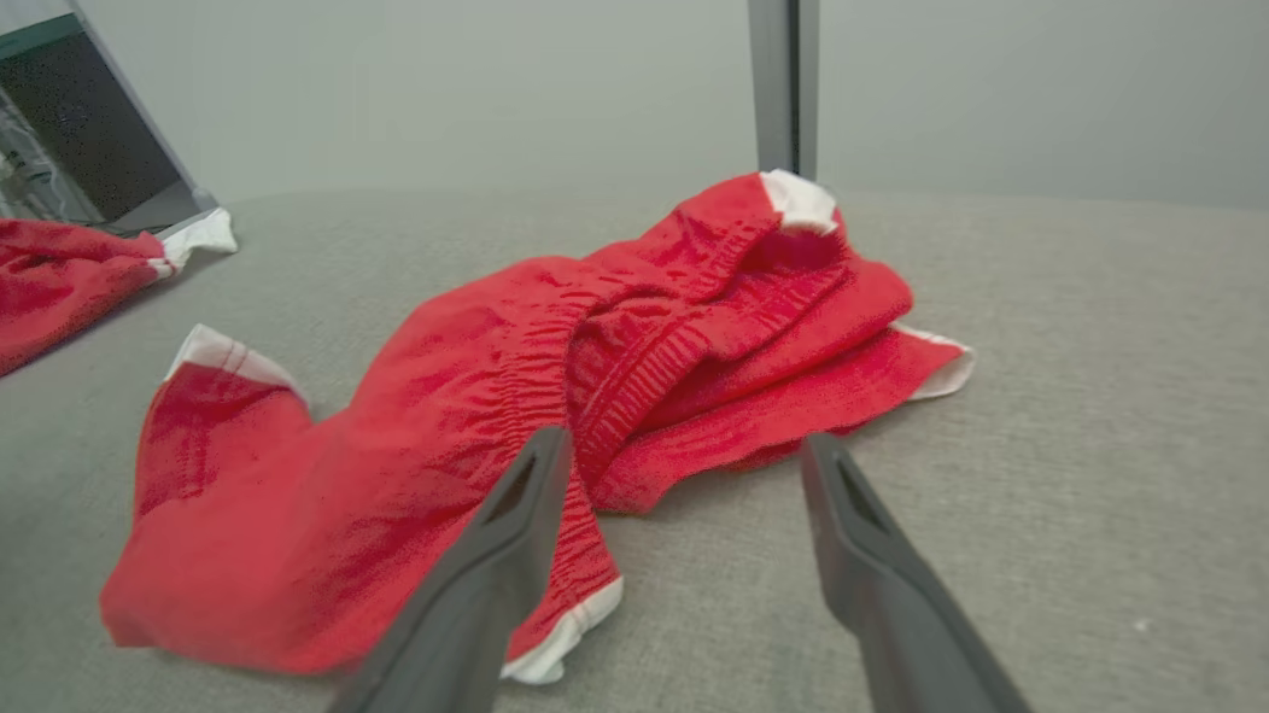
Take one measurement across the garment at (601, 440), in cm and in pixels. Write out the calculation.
Real size ≈ 25.5 cm
Edge pixels: (111, 575), (954, 344)
Size in the image = √((954 − 111)² + (575 − 344)²) = 874 px
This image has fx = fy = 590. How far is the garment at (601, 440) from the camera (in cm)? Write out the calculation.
Depth = focal length × real size ÷ size in the image = 590 × 25.5 ÷ 874 = 17.2 cm
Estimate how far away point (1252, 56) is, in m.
0.425
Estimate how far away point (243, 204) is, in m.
0.520
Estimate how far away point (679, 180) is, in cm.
66.6
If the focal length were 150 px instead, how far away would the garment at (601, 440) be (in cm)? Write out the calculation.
Depth = focal length × real size ÷ size in the image = 150 × 25.5 ÷ 874 = 4.4 cm
